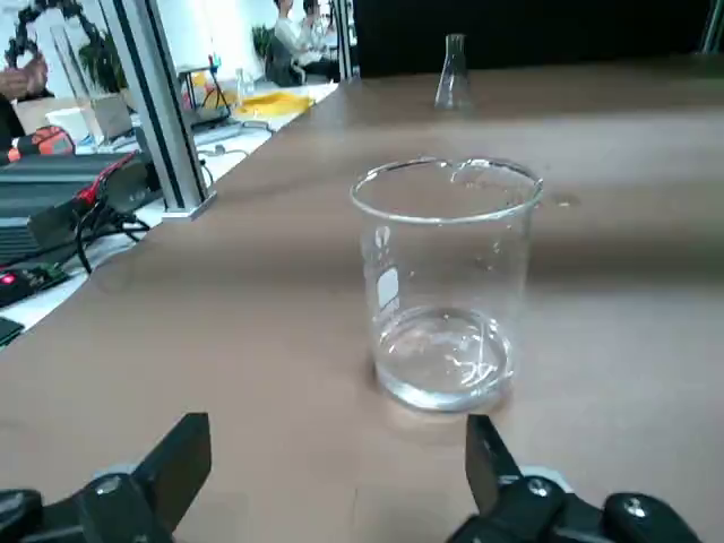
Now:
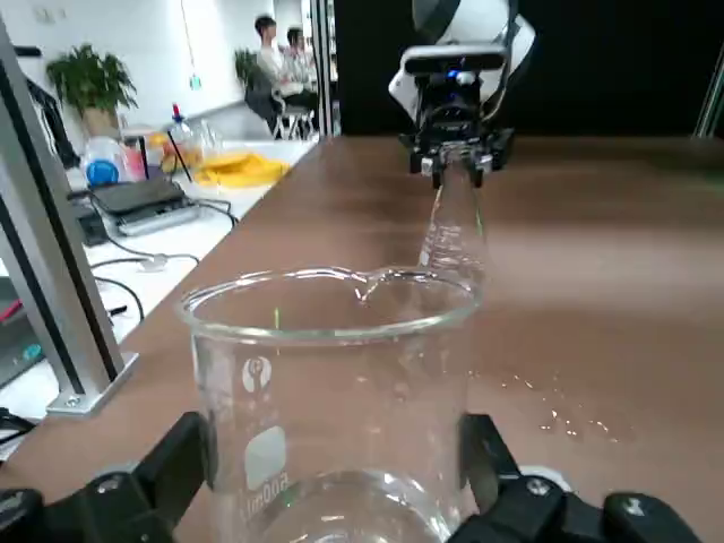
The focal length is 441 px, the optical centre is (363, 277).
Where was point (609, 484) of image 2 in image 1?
[557, 226]
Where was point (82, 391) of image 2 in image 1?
[183, 206]
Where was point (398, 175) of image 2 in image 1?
[413, 102]
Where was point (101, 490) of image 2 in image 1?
on the gripper
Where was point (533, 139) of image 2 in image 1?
[539, 71]
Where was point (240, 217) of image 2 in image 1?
[277, 130]
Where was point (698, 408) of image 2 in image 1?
[633, 195]
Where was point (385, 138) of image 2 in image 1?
[401, 79]
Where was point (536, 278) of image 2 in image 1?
[524, 145]
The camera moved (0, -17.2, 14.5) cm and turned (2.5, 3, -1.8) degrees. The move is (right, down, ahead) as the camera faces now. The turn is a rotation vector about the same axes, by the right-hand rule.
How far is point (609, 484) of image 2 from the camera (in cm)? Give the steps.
Same point in image 1: (557, 226)
Lens distortion: small
Without the rotation = (557, 226) rotated by (-2.5, -3, 1.8) degrees = (531, 252)
Parallax in y = 252 - 484 = -232 px
Pixels from centre = 252 - 277 = -25 px
Depth = (focal length * move down - pixels from centre * move ahead) / parallax = (441 * (-17.2) - (-25) * 14.5) / (-232) = (-7585.2 - (-362.5)) / (-232) = -7222.7 / (-232) = 31.1 cm
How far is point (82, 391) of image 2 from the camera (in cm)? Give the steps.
Same point in image 1: (183, 206)
Lens distortion: small
Without the rotation = (183, 206) rotated by (-2.5, -3, 1.8) degrees = (159, 218)
Parallax in y = 218 - 391 = -173 px
Pixels from centre = 218 - 277 = -59 px
Depth = (focal length * move down - pixels from centre * move ahead) / parallax = (441 * (-17.2) - (-59) * 14.5) / (-173) = (-7585.2 - (-855.5)) / (-173) = -6729.7 / (-173) = 38.9 cm
